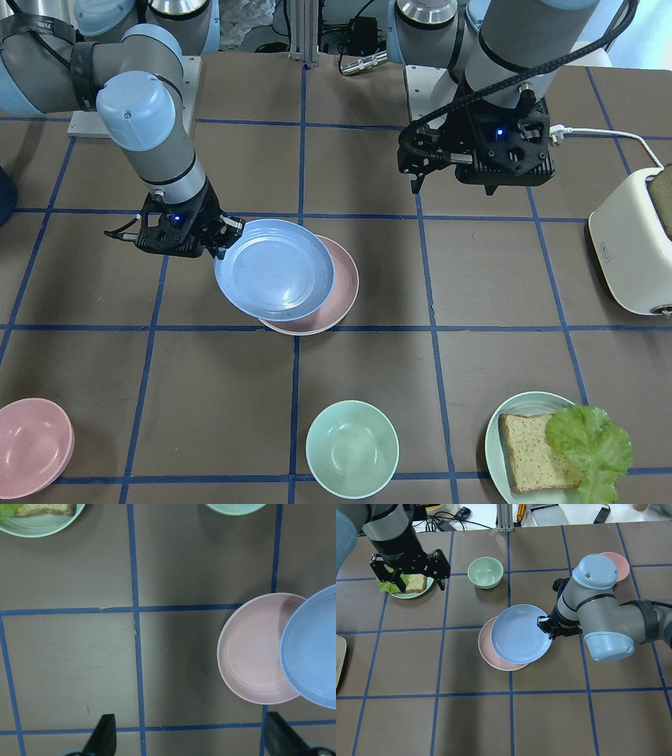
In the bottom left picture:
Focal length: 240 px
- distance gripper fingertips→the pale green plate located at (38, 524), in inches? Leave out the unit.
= 15.4
